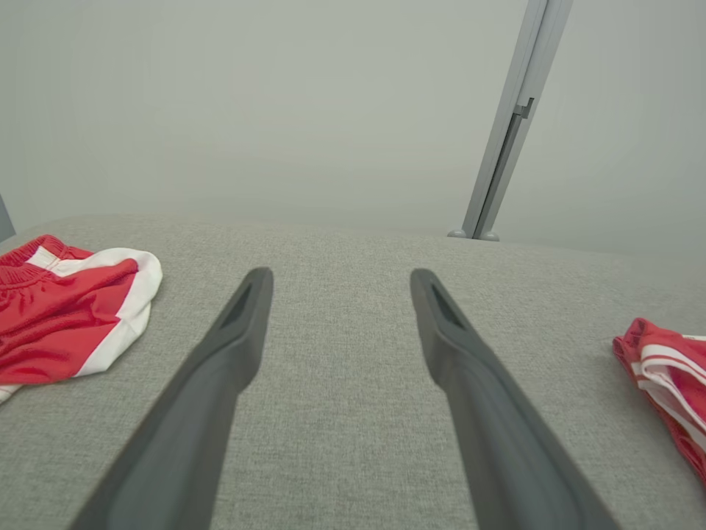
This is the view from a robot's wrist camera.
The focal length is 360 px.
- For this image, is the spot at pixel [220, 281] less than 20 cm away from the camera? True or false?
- False
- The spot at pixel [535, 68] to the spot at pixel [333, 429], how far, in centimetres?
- Around 65.5 cm.
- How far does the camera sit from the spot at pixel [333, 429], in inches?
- The depth is 8.0 in.
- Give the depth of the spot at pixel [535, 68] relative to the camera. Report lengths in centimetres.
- Maybe 58.8 cm.
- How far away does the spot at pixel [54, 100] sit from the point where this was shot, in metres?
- 0.622 m.
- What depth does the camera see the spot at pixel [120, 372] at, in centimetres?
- Roughly 22.3 cm.
